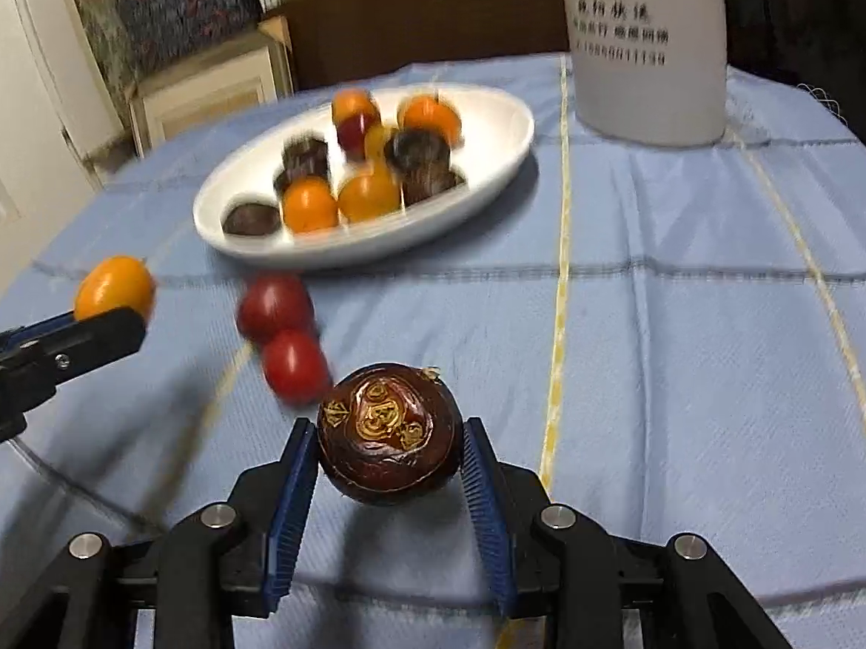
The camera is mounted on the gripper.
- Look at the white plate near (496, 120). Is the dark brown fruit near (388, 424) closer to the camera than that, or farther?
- closer
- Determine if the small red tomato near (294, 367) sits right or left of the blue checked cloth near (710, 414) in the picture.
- left
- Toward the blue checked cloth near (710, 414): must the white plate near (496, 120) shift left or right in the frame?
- right
